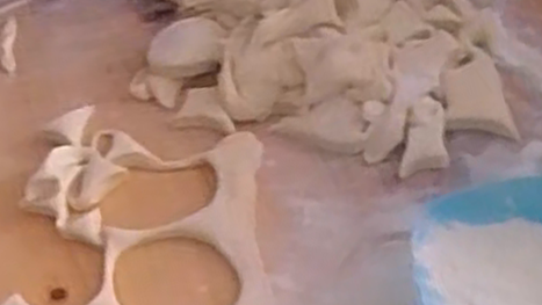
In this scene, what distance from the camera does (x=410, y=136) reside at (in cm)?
61.7

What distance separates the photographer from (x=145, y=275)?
58.6cm

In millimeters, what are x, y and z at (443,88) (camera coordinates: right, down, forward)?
(123, -46, 645)

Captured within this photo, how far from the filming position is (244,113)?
66.4 centimetres

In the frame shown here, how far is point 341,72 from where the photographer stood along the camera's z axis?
0.636 m

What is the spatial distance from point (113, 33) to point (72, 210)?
0.177 m

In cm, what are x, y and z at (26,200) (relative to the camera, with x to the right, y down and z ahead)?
(-16.3, 3.3, 63.4)

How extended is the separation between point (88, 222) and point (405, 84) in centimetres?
23.5

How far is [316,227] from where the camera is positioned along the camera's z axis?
1.948 ft

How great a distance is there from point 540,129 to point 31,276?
0.355 meters

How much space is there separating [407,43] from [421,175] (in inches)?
4.89

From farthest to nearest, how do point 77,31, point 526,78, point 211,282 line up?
1. point 77,31
2. point 526,78
3. point 211,282

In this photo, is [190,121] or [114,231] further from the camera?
[190,121]

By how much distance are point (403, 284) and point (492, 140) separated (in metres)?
0.137

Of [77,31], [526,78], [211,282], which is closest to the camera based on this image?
[211,282]

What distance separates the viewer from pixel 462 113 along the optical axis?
24.89 inches

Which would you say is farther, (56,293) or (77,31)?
(77,31)

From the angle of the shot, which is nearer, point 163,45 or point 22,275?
point 22,275

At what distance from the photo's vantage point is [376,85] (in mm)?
628

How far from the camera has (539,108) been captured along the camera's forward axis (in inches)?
25.00

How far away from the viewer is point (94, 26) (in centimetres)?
76.8

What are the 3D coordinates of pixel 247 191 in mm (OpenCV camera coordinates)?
(-15, 26, 613)

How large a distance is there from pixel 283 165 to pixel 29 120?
0.647 feet
